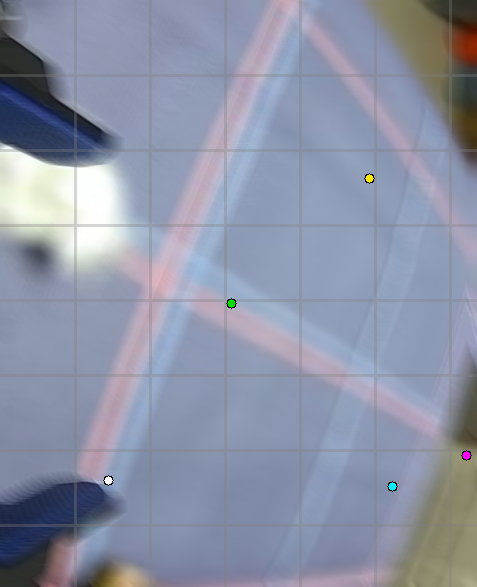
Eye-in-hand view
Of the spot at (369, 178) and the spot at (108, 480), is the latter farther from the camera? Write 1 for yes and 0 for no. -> 0
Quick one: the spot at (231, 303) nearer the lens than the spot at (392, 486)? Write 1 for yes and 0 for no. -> 1
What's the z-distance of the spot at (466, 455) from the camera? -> Approx. 0.52 meters.
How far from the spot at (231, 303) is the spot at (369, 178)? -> Approx. 0.13 meters.
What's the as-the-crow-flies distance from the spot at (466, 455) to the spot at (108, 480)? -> Approx. 0.45 meters.
